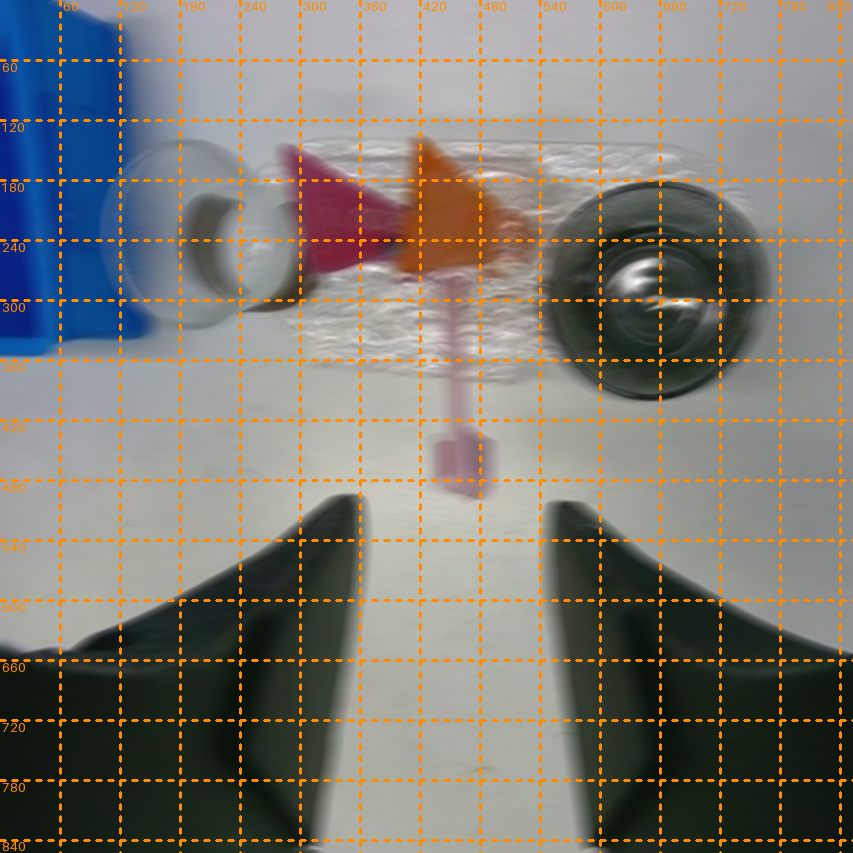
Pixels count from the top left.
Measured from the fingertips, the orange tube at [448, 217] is 14.7 centimeters away.
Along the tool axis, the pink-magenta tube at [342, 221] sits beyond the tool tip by 15.5 centimeters.
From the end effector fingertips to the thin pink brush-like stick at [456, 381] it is 16.5 centimeters.
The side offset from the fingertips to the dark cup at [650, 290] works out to 8.8 centimeters to the right.
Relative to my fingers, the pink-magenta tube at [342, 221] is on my left.
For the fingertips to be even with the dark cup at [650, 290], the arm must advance 17.0 centimeters.
